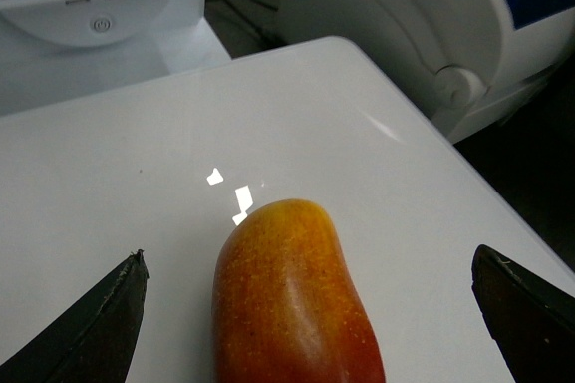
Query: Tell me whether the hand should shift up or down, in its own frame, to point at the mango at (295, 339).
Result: down
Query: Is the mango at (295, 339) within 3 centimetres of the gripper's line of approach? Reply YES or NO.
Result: NO
